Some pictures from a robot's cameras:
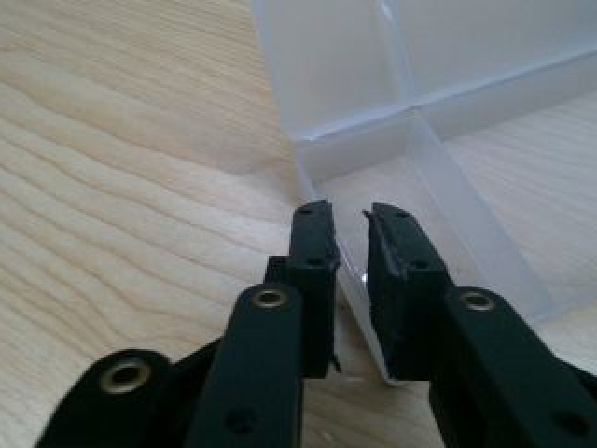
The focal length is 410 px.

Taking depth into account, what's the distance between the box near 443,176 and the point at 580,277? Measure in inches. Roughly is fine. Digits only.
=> 2
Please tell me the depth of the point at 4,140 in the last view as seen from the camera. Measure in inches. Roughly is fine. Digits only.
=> 6
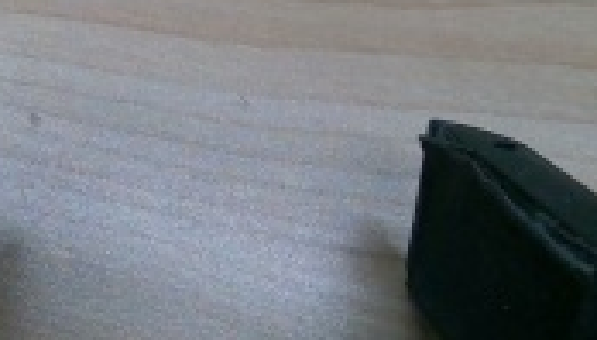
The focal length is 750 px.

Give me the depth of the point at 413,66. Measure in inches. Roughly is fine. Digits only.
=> 5
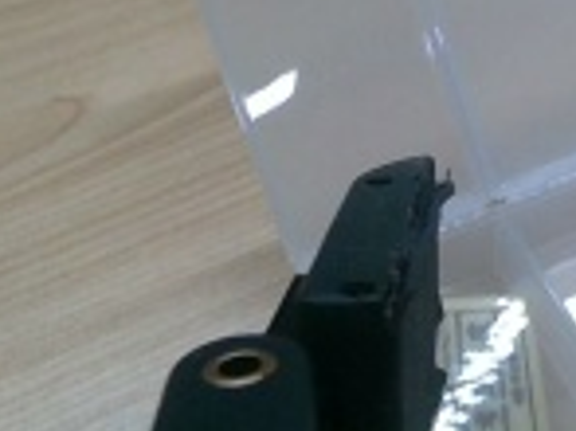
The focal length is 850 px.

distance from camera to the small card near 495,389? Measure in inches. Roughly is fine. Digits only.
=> 6
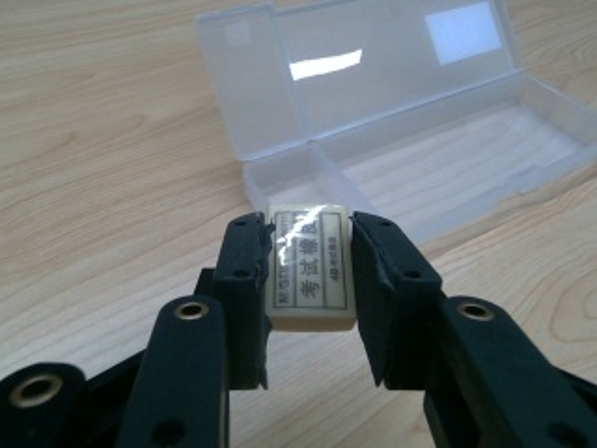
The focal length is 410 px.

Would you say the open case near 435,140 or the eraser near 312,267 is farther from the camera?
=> open case
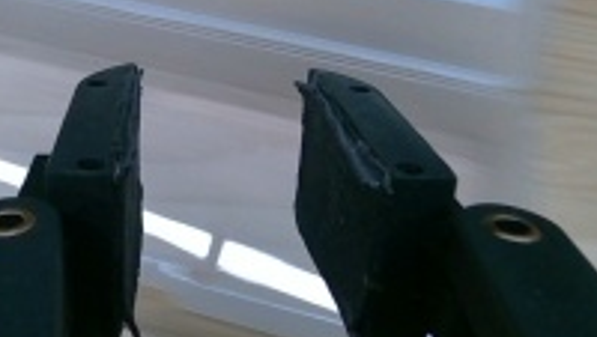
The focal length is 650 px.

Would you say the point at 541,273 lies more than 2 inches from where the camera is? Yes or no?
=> yes
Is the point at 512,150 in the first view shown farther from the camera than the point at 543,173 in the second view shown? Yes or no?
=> yes
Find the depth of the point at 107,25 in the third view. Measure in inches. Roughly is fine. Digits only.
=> 10
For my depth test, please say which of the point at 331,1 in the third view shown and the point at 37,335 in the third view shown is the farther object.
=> point at 37,335 in the third view shown
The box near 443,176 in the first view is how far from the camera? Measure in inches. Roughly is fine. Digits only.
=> 5
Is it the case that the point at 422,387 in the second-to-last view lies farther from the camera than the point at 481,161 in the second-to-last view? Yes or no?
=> no
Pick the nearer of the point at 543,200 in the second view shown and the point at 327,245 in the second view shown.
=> point at 543,200 in the second view shown
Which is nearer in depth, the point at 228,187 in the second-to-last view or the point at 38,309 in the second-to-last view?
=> point at 38,309 in the second-to-last view
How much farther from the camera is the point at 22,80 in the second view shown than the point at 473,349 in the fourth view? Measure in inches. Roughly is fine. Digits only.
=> 2
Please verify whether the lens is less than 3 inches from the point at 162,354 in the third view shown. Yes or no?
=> no
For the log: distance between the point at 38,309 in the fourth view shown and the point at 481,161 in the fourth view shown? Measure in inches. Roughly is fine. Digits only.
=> 10
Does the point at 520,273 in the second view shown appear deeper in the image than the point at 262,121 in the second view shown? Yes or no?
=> no
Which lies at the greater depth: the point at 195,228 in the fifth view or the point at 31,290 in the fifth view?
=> point at 195,228 in the fifth view
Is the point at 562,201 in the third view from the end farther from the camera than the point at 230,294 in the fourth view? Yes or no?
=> yes
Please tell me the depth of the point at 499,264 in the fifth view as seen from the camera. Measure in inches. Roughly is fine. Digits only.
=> 3
